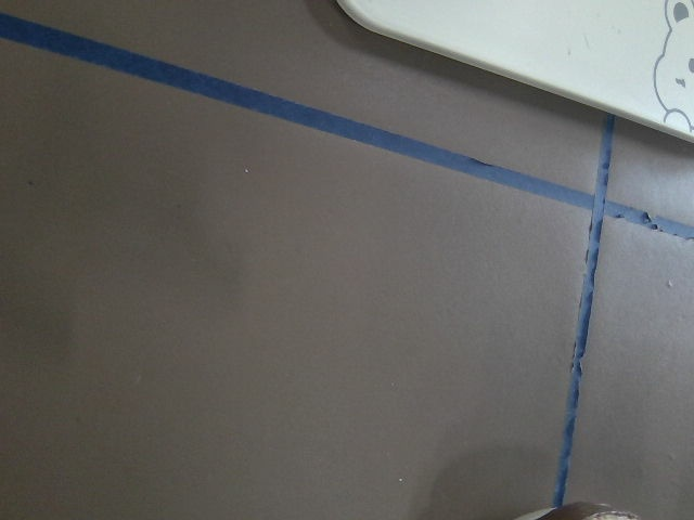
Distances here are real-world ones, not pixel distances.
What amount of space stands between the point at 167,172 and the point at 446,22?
17.3 cm

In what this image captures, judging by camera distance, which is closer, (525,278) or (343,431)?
(343,431)

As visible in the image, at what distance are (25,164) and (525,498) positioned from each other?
321 mm

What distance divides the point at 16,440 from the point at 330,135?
19.3 centimetres

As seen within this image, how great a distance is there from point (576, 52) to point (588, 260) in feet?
0.436

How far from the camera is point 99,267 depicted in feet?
0.708

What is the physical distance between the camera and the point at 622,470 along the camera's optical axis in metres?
0.344

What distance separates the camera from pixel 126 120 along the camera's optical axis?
0.220 meters

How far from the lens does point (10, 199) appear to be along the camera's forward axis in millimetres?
203

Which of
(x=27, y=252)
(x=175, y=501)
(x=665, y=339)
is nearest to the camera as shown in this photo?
(x=27, y=252)

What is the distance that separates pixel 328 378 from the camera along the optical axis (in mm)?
258

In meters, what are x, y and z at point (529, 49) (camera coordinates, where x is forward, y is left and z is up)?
(0.304, -0.110, 0.129)

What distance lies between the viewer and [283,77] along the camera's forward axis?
24.7 cm

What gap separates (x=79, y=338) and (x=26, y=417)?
0.037 m

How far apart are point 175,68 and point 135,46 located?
0.018 m

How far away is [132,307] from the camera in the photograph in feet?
0.726

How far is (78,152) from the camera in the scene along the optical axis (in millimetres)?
212

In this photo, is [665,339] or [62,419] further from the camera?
[665,339]

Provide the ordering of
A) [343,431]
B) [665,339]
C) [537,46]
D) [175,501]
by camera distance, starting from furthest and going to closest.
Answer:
[665,339] → [537,46] → [343,431] → [175,501]

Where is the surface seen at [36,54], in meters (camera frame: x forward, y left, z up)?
(0.206, 0.128, 0.086)

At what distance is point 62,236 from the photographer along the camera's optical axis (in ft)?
0.690

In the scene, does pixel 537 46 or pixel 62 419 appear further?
pixel 537 46

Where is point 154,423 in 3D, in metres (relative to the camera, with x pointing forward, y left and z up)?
(0.225, 0.086, -0.072)
